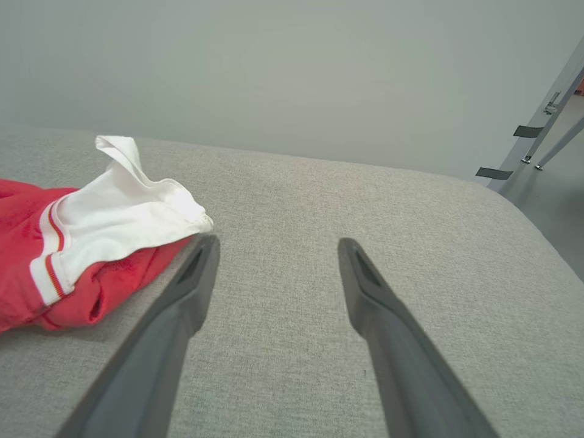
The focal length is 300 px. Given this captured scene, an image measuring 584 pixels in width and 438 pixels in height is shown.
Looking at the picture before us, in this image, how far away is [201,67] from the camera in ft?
1.747

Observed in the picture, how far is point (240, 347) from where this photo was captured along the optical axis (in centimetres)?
19.5

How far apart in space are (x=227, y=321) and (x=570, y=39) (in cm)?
63.9

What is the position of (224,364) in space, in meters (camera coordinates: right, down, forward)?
(-0.043, 0.092, 0.186)

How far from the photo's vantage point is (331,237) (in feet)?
0.950

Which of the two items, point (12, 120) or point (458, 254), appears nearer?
point (458, 254)

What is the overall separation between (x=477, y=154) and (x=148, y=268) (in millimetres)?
632

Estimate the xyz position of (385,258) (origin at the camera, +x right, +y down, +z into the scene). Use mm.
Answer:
(85, 36, 279)

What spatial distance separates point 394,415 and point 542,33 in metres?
0.626

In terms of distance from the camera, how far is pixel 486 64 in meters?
0.499

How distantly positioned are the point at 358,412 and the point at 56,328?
7.52 inches

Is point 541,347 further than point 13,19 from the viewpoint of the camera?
No

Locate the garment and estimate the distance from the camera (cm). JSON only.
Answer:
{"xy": [0, 255], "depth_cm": 17.5}

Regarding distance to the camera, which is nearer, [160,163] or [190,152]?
[160,163]

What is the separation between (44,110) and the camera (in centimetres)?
61.3

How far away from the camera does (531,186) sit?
131.2cm

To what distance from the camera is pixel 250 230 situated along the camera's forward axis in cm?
27.8

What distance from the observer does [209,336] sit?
7.74 inches
